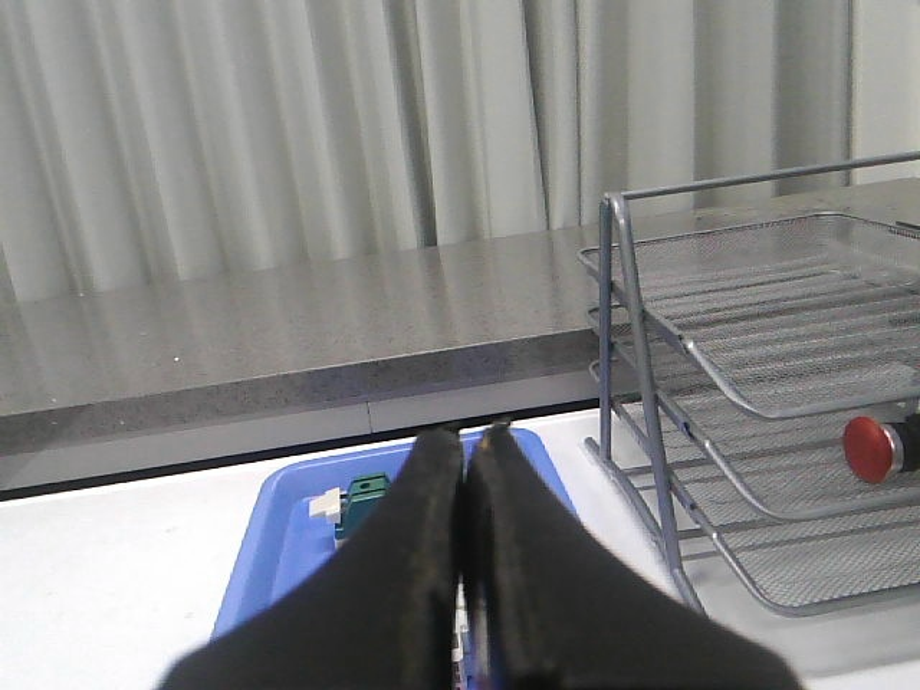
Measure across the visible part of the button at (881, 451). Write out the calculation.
Physical size ≈ 3.2 cm
Edges: (880, 423), (884, 480)
Size in pixels = √((884 - 880)² + (480 - 423)²) = 57 px
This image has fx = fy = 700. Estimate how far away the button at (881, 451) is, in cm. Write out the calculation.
Depth = focal length · physical size / size in pixels = 700 · 3.2 / 57 = 39.3 cm
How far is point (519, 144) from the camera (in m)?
1.326
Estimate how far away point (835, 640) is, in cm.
43.0
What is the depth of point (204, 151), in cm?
131.8
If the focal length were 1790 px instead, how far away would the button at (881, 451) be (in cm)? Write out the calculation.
Depth = focal length · physical size / size in pixels = 1790 · 3.2 / 57 = 100.5 cm
